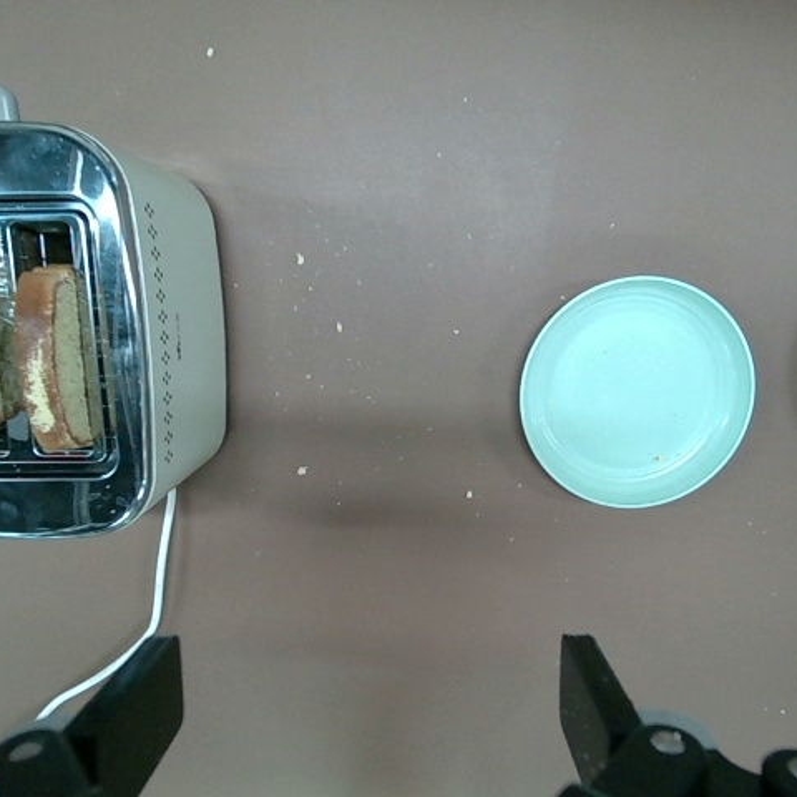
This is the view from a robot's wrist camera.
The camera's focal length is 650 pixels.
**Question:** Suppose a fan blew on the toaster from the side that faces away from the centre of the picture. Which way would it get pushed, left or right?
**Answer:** Right.

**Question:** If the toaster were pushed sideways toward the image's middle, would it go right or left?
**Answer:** Right.

